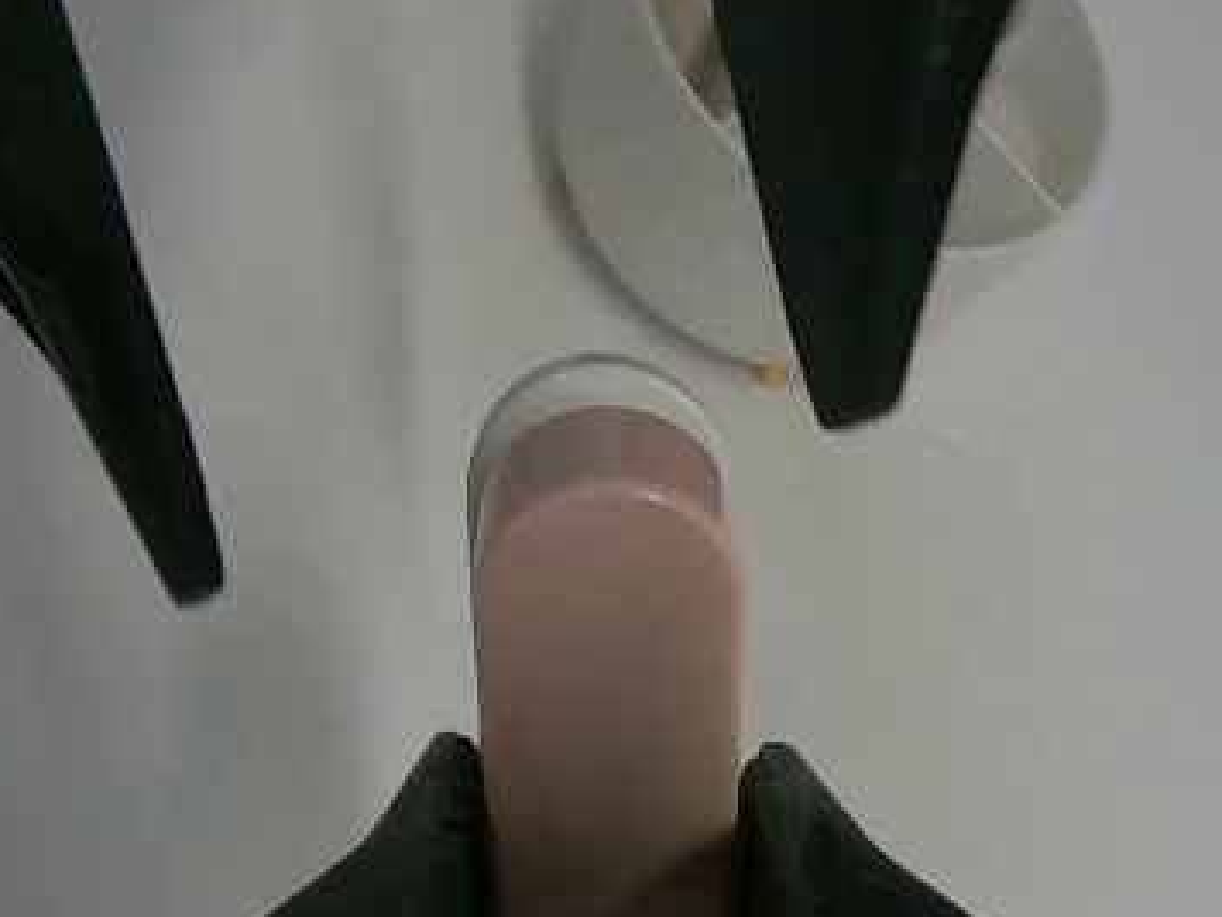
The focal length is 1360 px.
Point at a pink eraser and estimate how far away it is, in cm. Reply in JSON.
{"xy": [609, 575], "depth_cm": 10.5}
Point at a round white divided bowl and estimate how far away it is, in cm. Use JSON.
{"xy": [657, 163], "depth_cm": 35.6}
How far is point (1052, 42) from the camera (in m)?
0.40
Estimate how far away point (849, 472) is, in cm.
42.5
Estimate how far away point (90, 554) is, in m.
0.34
